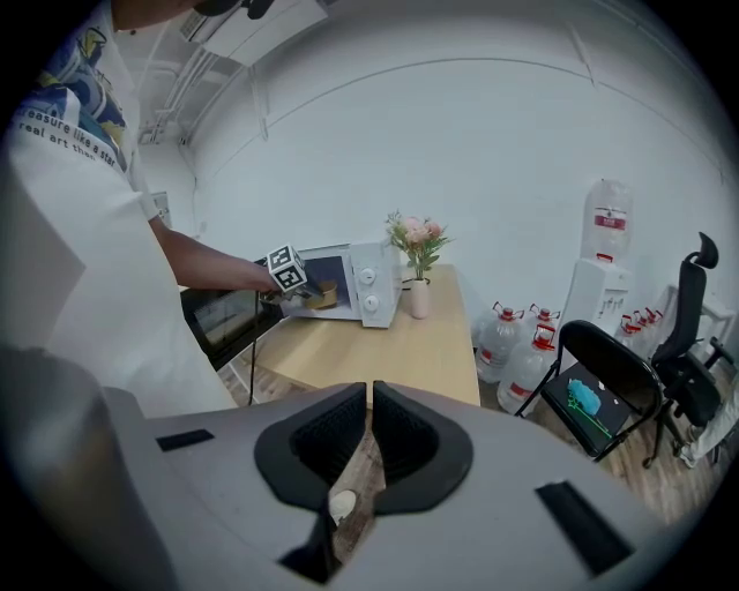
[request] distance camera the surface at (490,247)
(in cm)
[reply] 92.4 centimetres
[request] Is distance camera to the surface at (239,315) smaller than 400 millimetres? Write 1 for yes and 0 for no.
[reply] 0
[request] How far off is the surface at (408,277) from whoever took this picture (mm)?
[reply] 848 millimetres
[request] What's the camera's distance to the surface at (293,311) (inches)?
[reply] 24.3 inches
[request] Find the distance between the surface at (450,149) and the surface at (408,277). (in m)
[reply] 0.825 metres
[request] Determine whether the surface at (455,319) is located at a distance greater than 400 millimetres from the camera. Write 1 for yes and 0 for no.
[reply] 1
